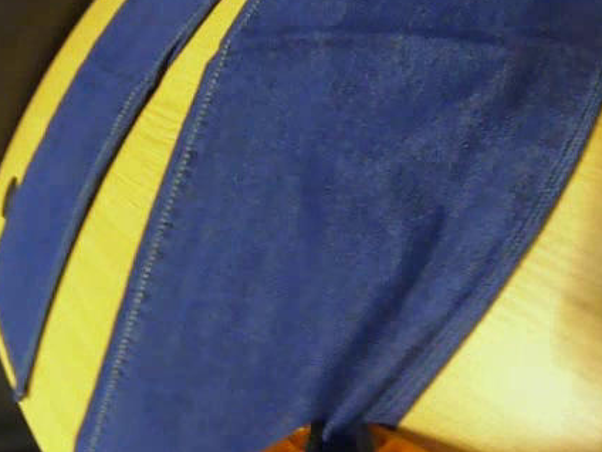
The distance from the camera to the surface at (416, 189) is 13.9cm.
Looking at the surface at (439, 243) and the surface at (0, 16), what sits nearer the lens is the surface at (439, 243).
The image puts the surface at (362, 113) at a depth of 16.0cm.
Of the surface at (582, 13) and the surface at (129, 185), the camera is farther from the surface at (129, 185).
